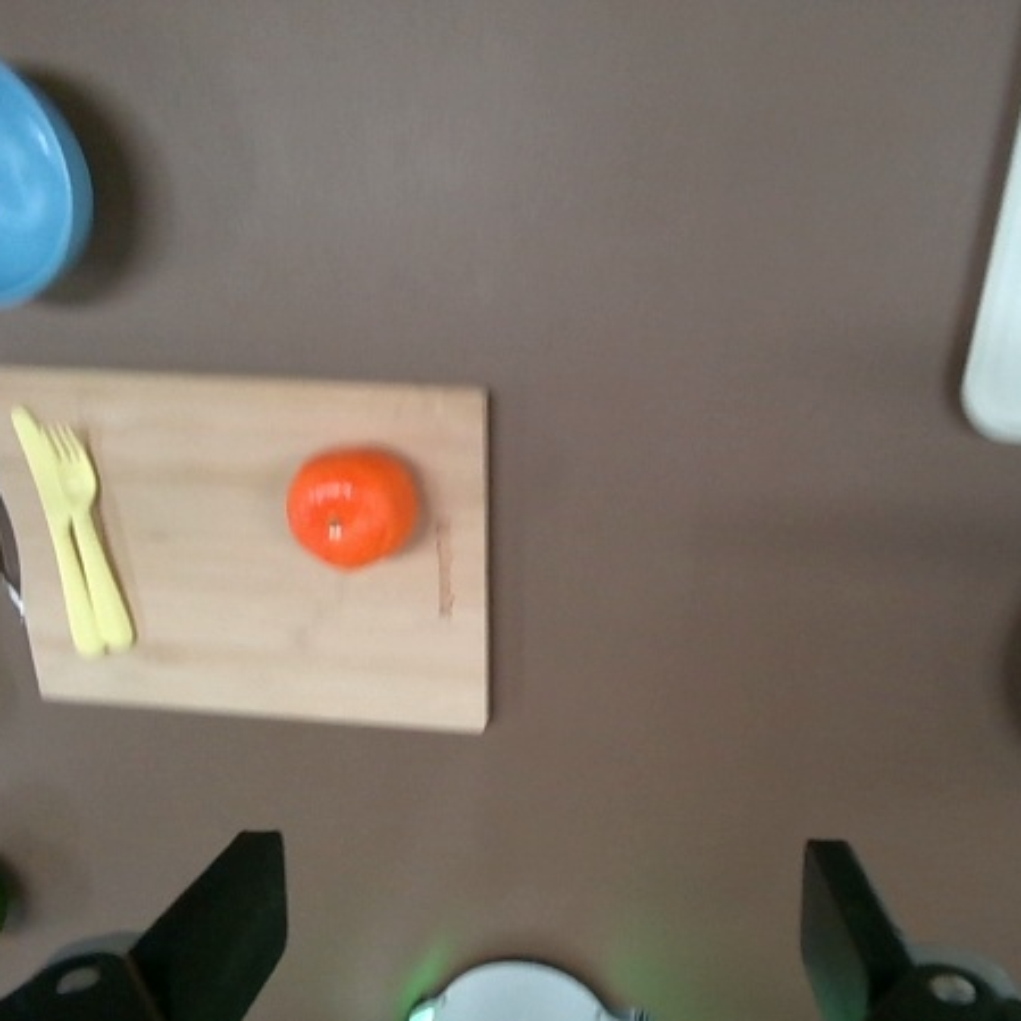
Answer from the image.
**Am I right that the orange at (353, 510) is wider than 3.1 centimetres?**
Yes

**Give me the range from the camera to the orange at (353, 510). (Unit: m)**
Its depth is about 0.511 metres.

